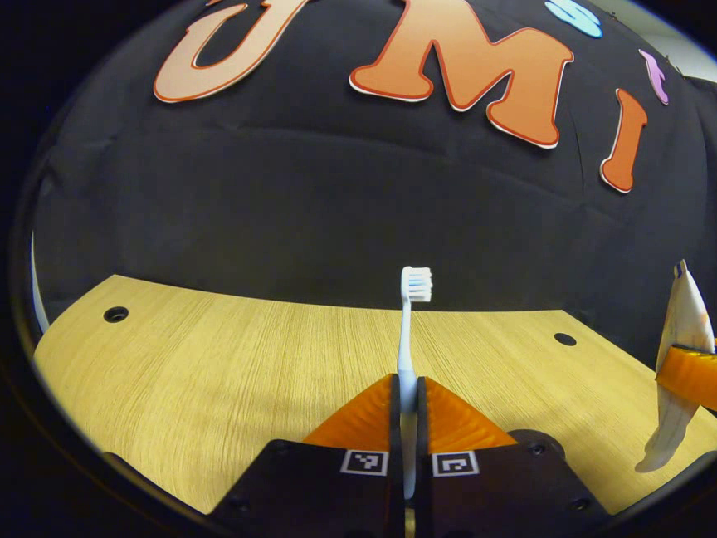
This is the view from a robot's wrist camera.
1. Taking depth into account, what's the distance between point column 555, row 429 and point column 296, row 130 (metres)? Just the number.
0.572
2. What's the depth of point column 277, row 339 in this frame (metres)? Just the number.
0.378
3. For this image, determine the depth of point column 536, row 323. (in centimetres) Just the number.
47.4
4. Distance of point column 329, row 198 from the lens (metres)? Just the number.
0.380
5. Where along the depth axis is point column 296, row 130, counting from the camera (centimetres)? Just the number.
32.4
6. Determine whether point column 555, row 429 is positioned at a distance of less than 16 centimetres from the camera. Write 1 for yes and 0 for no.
0
